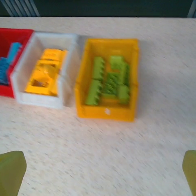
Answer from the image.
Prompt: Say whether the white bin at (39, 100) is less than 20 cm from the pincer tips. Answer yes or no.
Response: No.

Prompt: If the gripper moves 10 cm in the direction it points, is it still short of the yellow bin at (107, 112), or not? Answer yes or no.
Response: Yes.

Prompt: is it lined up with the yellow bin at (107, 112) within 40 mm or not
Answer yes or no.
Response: No.

